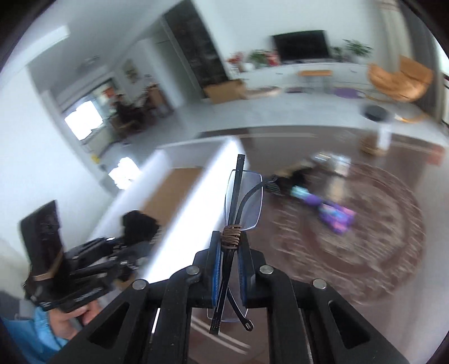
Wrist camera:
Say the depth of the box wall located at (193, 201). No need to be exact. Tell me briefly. About 1 foot.
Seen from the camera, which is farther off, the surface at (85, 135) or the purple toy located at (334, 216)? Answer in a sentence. That would be the surface at (85, 135).
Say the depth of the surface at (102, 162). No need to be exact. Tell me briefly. 12 feet, roughly.
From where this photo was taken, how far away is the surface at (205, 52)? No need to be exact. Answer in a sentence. The depth is 8 feet.
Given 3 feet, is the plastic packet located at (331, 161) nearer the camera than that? yep
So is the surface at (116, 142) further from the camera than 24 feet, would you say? nope
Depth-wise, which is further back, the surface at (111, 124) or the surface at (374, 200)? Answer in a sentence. It would be the surface at (111, 124).
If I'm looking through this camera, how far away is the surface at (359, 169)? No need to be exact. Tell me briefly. Maybe 1 foot.
